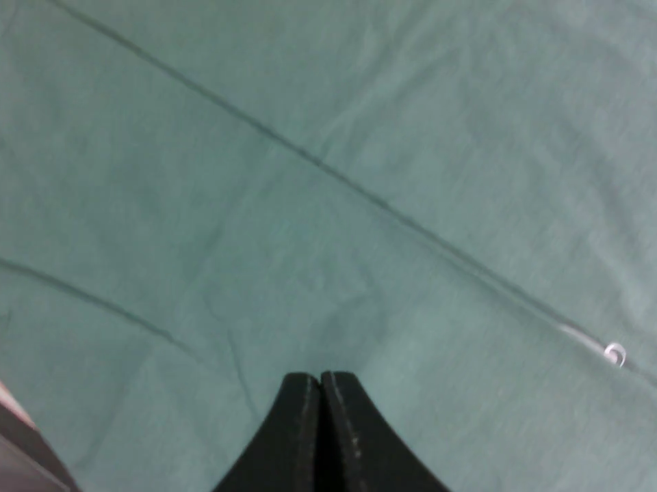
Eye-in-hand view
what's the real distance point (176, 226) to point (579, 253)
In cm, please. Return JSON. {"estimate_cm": 17.9}
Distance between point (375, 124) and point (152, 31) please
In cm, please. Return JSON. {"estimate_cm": 11.6}
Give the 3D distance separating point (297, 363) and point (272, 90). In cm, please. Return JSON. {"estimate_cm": 12.6}
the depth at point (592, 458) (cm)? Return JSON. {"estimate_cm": 26.5}
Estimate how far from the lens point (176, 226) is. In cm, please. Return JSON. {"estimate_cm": 28.9}
